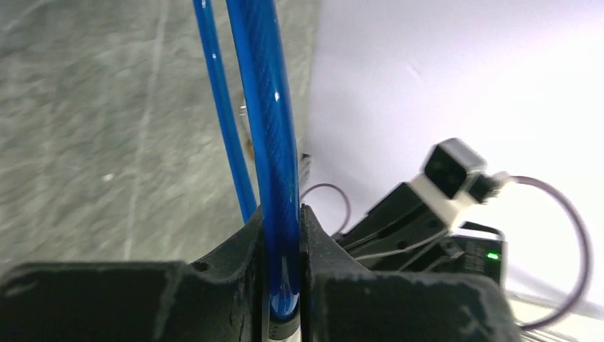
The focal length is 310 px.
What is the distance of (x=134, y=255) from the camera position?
0.282 metres

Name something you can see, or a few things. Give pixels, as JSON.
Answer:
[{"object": "blue cable", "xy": [274, 142]}]

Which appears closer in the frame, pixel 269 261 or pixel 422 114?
pixel 269 261

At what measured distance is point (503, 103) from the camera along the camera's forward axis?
1.947ft

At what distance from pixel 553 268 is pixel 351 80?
2.270 feet

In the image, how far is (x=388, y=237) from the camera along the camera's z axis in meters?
0.254

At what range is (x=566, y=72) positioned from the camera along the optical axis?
0.541m

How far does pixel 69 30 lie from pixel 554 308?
3.723ft

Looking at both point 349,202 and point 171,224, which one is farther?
point 349,202

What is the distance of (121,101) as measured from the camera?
0.225m

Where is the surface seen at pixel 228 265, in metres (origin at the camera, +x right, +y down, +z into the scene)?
(-0.018, 0.023, 0.076)

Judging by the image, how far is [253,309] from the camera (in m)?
0.075

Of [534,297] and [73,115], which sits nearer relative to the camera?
[73,115]

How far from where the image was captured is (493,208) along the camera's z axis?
2.390ft

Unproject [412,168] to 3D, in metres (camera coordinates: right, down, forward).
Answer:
(0.258, -0.010, 0.715)

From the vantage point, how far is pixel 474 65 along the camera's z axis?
0.580 m

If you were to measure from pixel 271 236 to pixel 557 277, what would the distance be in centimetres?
97.2

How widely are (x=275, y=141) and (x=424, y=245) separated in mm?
216
